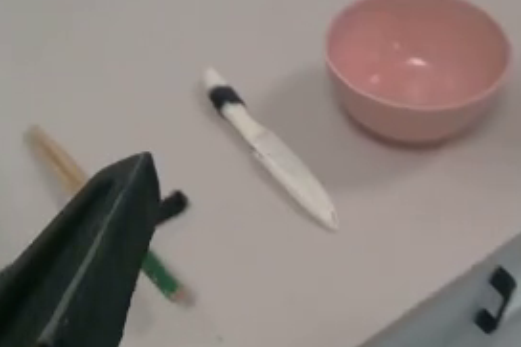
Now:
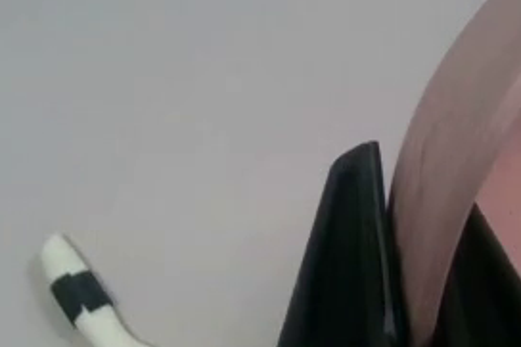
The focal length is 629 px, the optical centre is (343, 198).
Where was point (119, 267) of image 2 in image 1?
[248, 89]
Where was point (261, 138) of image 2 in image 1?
hidden
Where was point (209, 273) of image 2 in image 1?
[304, 96]
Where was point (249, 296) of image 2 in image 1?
[329, 109]
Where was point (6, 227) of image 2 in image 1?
[179, 64]
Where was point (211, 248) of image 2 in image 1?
[306, 83]
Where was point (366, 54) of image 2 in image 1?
out of view
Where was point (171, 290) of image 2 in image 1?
[280, 103]
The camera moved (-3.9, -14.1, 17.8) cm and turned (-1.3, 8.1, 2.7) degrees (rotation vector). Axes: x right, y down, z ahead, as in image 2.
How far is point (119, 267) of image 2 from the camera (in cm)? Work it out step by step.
In image 1: (248, 89)
Lens distortion: small
Without the rotation = (248, 89) rotated by (1.3, -8.1, -2.7) degrees = (148, 77)
Parallax in y = 77 − 267 = -190 px
Pixels from centre = 77 − 198 = -121 px
Depth = (focal length × move down − pixels from centre × move ahead) / parallax = (629 × (-14.1) − (-121) × 17.8) / (-190) = (-8868.9 − (-2153.8)) / (-190) = -6715.1 / (-190) = 35.3 cm
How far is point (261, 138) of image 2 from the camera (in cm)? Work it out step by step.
In image 1: hidden, so can't triangulate
Estimated depth ≈ 43.1 cm
